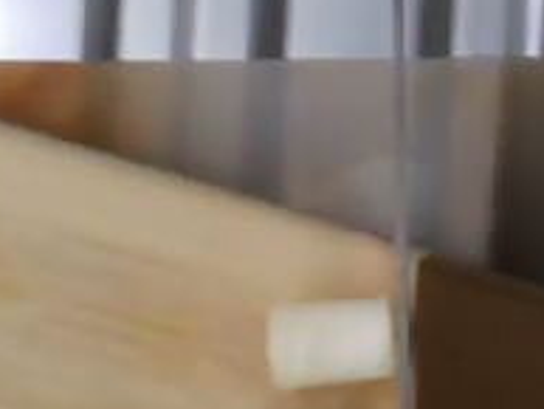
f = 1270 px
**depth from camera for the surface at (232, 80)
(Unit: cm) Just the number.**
30.5

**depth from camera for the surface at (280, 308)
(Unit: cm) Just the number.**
28.4

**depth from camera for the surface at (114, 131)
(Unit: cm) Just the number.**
30.8

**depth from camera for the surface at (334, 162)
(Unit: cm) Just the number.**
30.1

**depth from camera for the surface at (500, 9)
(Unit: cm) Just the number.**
29.8

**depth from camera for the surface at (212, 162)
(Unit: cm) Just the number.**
30.5

